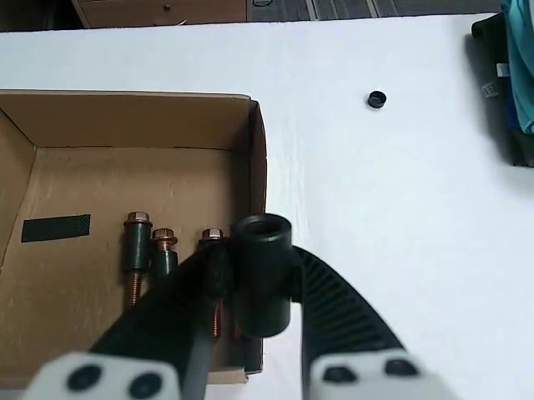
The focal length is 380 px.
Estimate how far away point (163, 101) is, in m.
0.260
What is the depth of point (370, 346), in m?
0.086
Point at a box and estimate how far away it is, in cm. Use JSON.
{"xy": [103, 154], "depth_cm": 30.7}
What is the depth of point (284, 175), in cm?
30.9
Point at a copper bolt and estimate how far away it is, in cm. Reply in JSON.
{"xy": [163, 237], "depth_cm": 26.5}
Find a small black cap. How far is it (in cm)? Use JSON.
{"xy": [377, 99], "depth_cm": 34.1}
